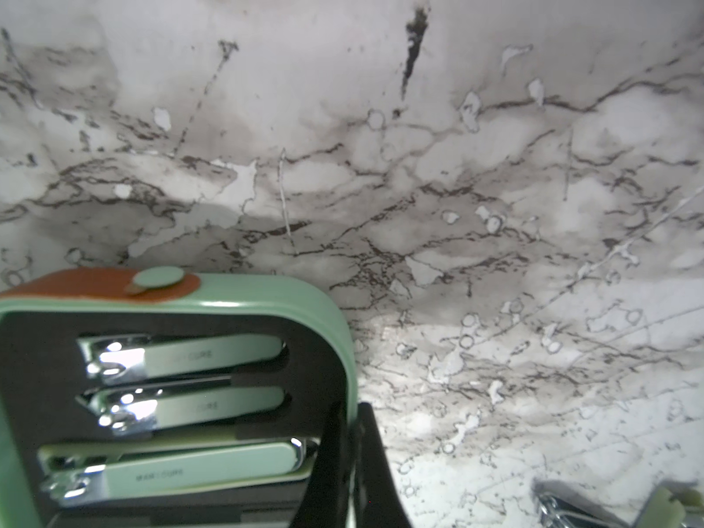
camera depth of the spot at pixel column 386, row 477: 0.07m.
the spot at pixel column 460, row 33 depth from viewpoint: 0.08m.
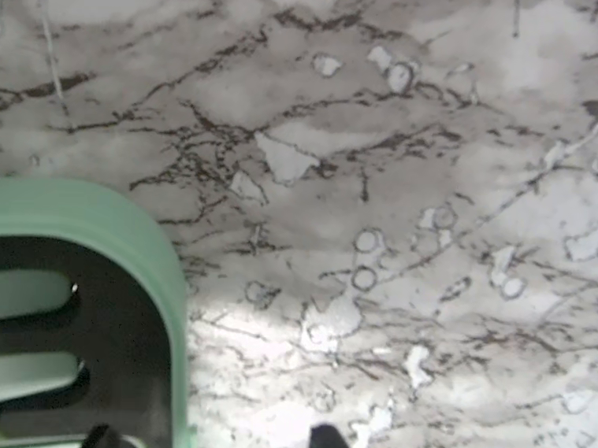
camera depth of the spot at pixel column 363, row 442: 0.14m.
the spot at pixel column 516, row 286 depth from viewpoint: 0.13m.
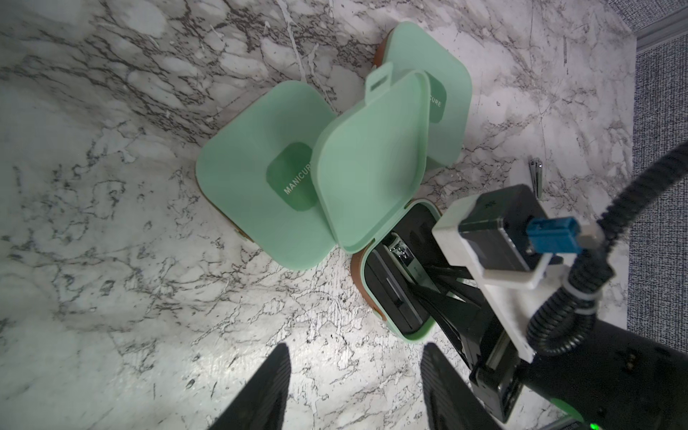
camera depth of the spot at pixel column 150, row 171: 0.16m.
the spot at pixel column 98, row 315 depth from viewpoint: 0.14m.
